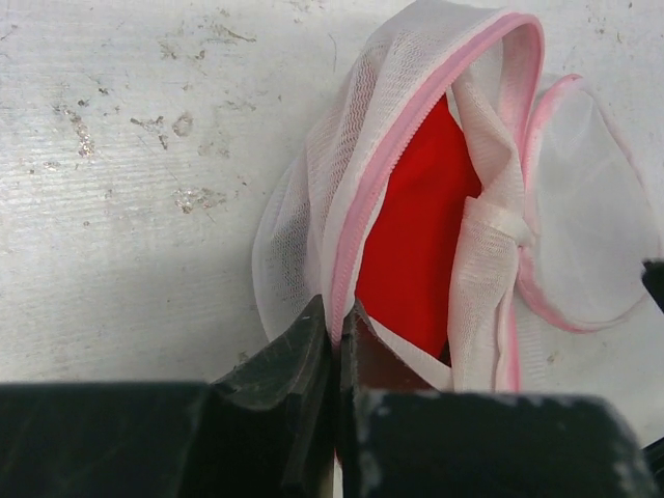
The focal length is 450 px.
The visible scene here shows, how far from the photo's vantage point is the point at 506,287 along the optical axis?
19.8 cm

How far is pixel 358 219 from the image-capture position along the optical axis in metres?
0.118

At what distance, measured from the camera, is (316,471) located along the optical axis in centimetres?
8.9

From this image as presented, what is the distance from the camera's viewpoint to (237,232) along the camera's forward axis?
0.208 m

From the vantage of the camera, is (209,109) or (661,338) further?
(661,338)

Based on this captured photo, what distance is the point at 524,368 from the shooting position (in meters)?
0.281

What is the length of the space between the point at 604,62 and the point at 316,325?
0.318 meters

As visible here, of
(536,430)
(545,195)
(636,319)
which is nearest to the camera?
(536,430)

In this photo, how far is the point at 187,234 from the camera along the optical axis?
199 mm

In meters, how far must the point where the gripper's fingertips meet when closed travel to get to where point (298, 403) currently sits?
0.083

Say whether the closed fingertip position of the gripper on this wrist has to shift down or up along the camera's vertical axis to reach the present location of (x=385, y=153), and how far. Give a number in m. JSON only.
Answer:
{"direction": "up", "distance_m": 0.044}

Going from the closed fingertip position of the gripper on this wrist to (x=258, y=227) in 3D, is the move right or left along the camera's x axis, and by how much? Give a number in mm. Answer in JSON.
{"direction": "left", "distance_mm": 36}

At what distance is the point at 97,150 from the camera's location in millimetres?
185

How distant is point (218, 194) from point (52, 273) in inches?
2.83

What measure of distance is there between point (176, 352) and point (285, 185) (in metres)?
0.089

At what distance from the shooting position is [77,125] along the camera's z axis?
0.597 feet

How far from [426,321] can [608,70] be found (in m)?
0.249

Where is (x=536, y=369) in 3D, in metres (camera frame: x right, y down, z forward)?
(0.134, 0.079, 0.286)

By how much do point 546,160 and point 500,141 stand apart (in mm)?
107

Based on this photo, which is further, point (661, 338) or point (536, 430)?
point (661, 338)

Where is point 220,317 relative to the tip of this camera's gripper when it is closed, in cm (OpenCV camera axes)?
(-5.3, 1.2, 5.6)

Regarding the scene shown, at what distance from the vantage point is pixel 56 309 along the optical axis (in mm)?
180

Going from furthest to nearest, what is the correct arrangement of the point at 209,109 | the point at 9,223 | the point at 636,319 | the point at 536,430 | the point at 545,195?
the point at 636,319, the point at 545,195, the point at 209,109, the point at 9,223, the point at 536,430

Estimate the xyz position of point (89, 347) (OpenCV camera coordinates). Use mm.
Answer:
(-97, 40, 184)

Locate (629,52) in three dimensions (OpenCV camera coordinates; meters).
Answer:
(0.221, -0.146, 0.320)

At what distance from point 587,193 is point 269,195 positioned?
219mm

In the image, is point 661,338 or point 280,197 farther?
point 661,338
